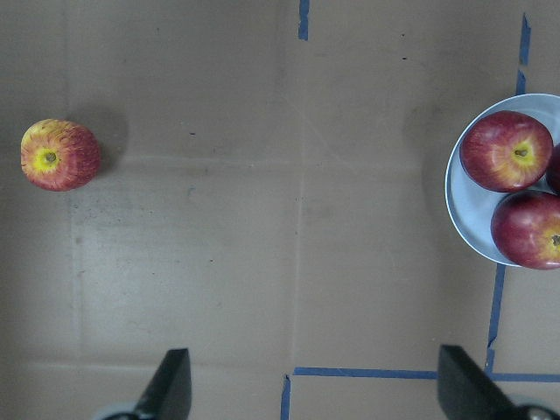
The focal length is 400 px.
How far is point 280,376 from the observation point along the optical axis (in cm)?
47.2

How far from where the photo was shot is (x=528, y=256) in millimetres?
398

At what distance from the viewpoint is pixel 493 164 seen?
1.237ft

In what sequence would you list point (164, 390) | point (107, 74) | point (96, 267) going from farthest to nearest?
point (96, 267) > point (107, 74) > point (164, 390)

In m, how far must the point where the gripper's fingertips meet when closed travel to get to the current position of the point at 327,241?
0.295

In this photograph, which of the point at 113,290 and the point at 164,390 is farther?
the point at 113,290

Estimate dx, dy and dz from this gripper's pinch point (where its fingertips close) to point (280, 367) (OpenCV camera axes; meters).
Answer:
(-0.017, 0.126, 0.310)

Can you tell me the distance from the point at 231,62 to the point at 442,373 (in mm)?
369

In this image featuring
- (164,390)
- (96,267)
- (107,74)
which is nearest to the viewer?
(164,390)

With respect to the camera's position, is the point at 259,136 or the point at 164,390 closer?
the point at 164,390

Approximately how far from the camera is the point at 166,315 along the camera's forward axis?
46.0 cm

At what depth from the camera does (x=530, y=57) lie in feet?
1.402

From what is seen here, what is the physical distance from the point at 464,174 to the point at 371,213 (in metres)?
0.106

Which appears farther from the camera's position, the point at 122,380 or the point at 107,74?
the point at 122,380

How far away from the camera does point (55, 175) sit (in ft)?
1.234

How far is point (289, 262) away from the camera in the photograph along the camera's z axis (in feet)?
1.489

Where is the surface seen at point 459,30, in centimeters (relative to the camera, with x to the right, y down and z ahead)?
(18.3, -18.6, 42.3)

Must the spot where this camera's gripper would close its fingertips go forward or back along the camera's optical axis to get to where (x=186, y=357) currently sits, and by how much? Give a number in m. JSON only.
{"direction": "back", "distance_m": 0.019}

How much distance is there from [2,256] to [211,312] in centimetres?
24.0

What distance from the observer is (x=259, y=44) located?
0.422 m

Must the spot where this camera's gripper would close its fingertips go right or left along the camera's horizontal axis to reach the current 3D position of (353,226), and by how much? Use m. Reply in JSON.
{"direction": "right", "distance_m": 0.064}

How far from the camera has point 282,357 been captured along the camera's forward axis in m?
0.468

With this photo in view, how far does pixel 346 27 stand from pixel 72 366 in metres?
0.487

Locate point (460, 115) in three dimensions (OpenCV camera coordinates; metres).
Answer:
(0.189, -0.099, 0.435)

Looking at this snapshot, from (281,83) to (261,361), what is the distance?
1.030ft

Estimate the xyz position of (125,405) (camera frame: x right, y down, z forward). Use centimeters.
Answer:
(-18.8, 23.3, 47.4)

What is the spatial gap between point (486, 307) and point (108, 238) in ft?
1.425
